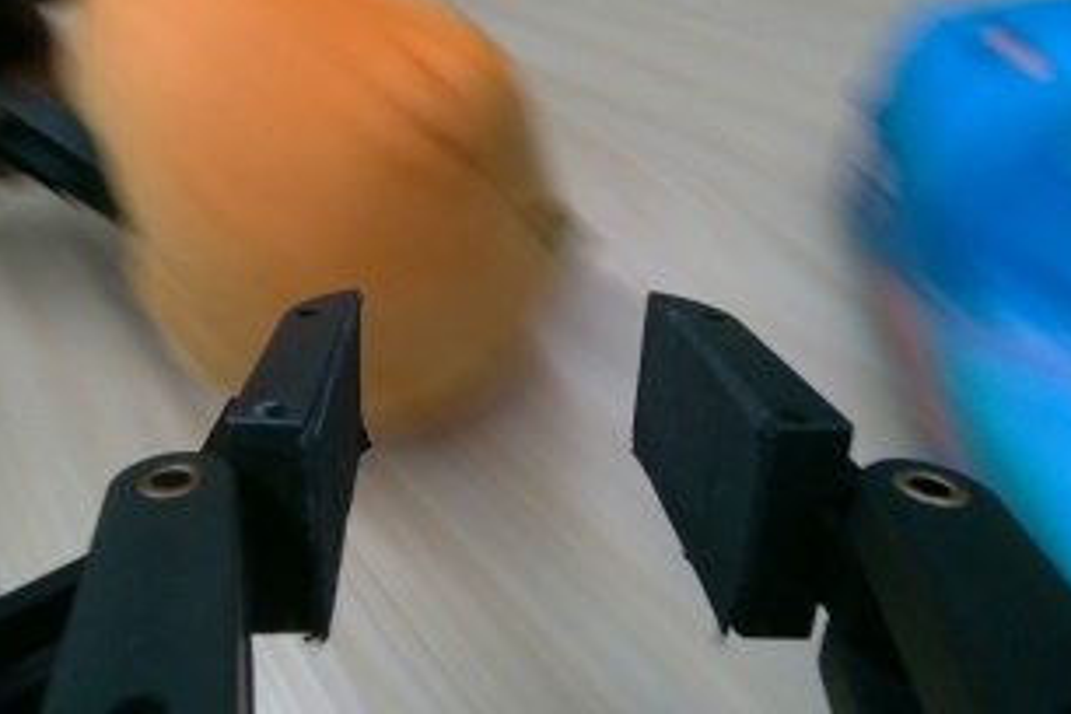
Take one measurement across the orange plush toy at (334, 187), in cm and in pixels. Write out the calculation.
Actual size ≈ 12.1 cm
Endpoints: (67, 85), (551, 270)
Size in the image = √((551 − 67)² + (270 − 85)²) = 518 px
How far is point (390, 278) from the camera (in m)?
0.164
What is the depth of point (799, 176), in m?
0.275
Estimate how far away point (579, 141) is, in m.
0.316
